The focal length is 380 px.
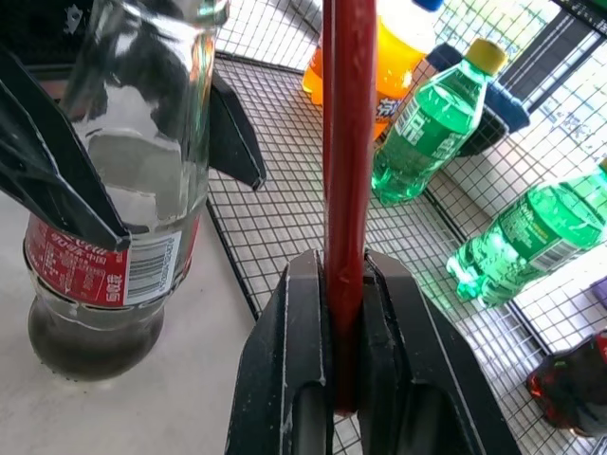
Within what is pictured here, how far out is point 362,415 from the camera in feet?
0.22

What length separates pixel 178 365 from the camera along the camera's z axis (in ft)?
0.62

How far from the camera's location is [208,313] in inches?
8.37

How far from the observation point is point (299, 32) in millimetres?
515

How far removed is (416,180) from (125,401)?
259 millimetres

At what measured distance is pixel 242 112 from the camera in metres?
0.13

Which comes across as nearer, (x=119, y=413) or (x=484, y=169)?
(x=119, y=413)

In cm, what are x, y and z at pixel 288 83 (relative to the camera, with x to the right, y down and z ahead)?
(-1.0, -15.8, 41.3)

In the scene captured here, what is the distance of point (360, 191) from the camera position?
0.06m

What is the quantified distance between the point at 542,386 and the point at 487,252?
0.12 meters

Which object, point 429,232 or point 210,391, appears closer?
point 210,391

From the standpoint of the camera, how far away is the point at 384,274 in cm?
7.6

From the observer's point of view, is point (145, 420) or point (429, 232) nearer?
point (145, 420)

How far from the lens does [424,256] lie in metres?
0.34

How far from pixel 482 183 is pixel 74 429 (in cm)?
42.5

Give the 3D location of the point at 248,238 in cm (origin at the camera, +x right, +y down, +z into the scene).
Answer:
(-3.3, 0.7, 25.5)

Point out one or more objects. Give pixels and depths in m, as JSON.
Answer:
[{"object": "opener", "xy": [348, 142], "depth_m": 0.059}]

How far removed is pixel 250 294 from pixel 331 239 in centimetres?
17.2
